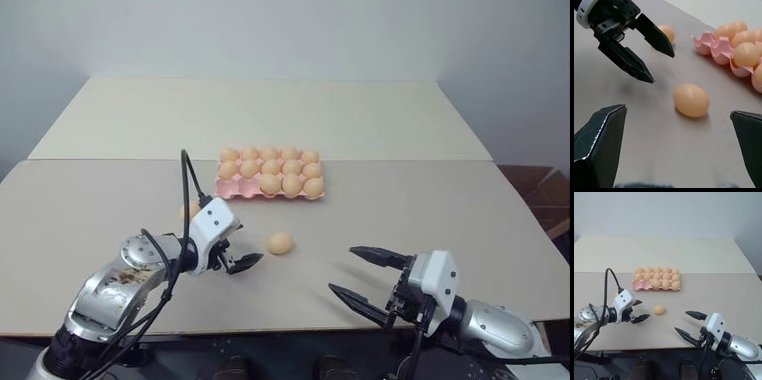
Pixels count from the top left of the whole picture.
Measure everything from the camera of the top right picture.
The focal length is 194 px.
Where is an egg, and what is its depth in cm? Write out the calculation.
Position in the image: (691, 100)
Edge pixels: (673, 100), (709, 100)
Size in the image = 709 − 673 = 36 px
True size ≈ 4.6 cm
Depth = focal length × true size ÷ size in the image = 194 × 4.6 ÷ 36 = 24.8 cm
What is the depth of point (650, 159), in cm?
20.2
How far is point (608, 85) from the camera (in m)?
0.284
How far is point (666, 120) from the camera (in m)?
0.245
